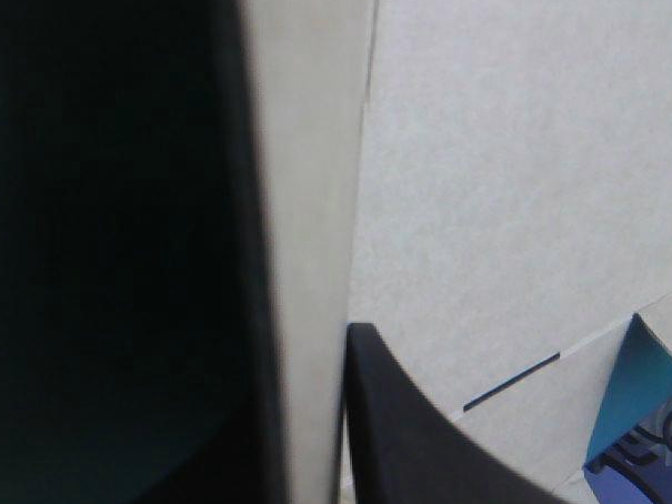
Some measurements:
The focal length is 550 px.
| the box located at (508, 182) or the spot at (388, 137) nearer camera | The spot at (388, 137). |
| closest between the spot at (413, 406) and the spot at (589, 119) | The spot at (413, 406). |
| the spot at (377, 123)/the spot at (485, 114) farther from lens | The spot at (485, 114). |
| camera depth of the spot at (567, 41) | 15.8cm. |
| 3D dist the spot at (485, 114) to the box located at (508, 182) | 2.7cm. |
